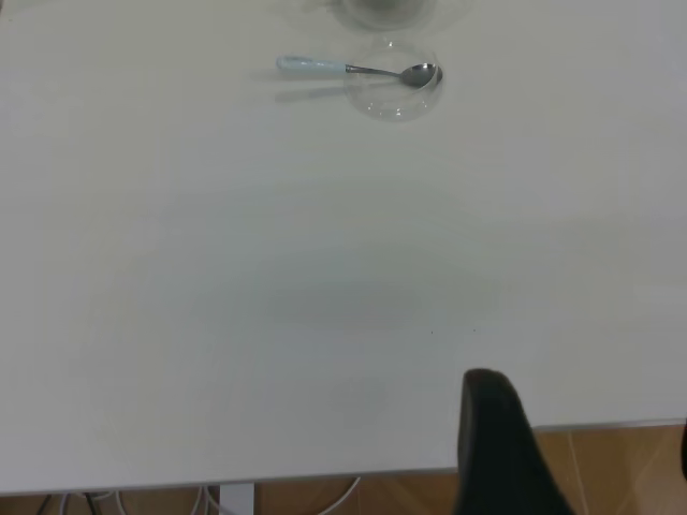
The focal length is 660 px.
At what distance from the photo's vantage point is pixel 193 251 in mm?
519

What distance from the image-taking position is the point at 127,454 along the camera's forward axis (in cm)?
45.3

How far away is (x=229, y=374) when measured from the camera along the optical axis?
1.560 feet

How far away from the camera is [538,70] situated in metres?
0.592

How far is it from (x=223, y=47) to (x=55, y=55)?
0.153m

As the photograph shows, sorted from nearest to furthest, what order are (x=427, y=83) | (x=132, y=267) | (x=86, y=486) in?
1. (x=86, y=486)
2. (x=132, y=267)
3. (x=427, y=83)

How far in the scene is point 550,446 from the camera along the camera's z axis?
128.7 cm

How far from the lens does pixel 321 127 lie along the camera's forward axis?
0.569 metres

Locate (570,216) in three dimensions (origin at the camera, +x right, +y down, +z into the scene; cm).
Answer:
(17.5, -3.9, 52.8)

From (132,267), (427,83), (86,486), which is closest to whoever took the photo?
(86,486)

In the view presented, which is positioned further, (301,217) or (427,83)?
(427,83)

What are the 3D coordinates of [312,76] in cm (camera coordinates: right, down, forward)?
(-3.4, -17.0, 59.3)

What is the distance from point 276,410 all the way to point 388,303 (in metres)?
0.114

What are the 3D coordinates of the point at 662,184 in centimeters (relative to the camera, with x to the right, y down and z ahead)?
(25.3, -6.6, 54.0)

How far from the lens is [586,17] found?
61.8 centimetres

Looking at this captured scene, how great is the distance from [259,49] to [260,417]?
0.338 metres

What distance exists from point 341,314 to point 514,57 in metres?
0.293

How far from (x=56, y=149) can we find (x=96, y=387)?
0.710 feet

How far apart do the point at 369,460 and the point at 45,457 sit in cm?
22.1

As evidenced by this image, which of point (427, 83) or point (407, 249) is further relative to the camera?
point (427, 83)

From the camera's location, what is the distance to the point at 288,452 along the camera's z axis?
452 mm

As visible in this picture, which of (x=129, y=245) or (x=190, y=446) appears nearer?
(x=190, y=446)

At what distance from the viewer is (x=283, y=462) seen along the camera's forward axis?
44.9cm
